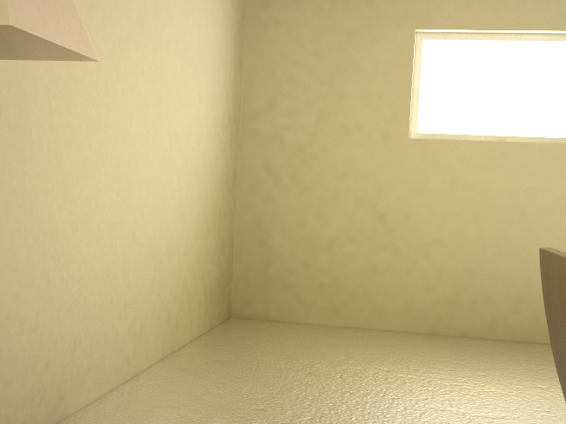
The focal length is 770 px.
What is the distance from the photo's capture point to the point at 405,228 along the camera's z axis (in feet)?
20.0

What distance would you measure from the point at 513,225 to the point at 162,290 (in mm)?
2834

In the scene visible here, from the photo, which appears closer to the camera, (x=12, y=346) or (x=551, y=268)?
(x=551, y=268)

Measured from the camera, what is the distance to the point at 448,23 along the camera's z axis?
6.00 meters

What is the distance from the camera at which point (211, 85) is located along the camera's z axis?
546 cm

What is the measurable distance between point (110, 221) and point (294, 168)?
2.62m

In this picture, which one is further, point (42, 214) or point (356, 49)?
point (356, 49)

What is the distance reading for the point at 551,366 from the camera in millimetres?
5136

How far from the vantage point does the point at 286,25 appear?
6.23m

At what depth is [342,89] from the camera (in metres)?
6.16

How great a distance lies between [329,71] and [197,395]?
124 inches

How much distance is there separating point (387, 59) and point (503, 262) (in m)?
1.82

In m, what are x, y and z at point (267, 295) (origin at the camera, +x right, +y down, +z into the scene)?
(-0.13, 0.69, 6.30)

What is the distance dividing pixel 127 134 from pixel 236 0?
7.83ft

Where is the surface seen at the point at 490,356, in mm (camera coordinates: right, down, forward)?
(1441, 1004, 5344)

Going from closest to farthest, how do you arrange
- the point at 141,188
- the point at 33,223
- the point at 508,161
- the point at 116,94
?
the point at 33,223 → the point at 116,94 → the point at 141,188 → the point at 508,161

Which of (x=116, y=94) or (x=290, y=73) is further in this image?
(x=290, y=73)

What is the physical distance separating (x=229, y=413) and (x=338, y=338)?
84.6 inches

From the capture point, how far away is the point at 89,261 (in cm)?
361

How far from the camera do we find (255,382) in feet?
14.1

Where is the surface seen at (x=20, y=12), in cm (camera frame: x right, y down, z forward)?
(-64, -48, 188)

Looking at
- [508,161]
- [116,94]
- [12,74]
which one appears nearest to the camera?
[12,74]

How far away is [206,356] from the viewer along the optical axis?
16.0 ft
